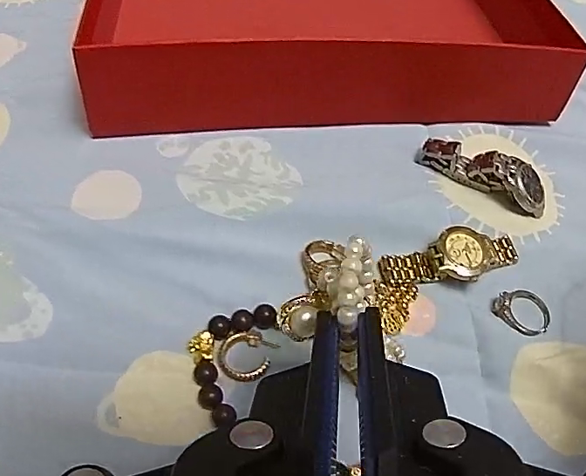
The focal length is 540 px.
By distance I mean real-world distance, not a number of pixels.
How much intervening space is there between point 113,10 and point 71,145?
92 millimetres

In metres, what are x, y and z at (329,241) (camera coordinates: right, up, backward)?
(0.014, -0.001, -0.209)

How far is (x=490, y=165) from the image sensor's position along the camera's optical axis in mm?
223

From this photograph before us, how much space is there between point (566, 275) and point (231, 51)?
167mm

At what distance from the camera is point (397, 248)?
0.21 m

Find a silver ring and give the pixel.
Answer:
(521, 309)

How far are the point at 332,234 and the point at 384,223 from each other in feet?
0.07

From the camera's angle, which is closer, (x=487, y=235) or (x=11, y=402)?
(x=11, y=402)

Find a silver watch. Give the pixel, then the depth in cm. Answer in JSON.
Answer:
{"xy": [495, 173], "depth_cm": 22.1}

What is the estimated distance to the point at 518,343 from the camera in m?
0.19

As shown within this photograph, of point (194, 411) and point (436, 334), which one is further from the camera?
point (436, 334)

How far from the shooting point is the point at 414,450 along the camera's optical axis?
0.236 feet

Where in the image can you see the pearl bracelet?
(353, 277)

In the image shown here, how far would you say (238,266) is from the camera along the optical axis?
198 mm

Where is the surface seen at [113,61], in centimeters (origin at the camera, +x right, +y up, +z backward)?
(-7.2, 6.8, -19.7)

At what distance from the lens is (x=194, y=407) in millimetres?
166

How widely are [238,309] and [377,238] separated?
0.06m

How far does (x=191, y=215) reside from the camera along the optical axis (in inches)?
8.20

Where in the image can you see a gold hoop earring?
[242,356]

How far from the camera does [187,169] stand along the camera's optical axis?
0.731 ft

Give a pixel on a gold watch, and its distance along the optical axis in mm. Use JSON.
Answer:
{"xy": [460, 253], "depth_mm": 199}

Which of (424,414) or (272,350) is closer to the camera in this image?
(424,414)
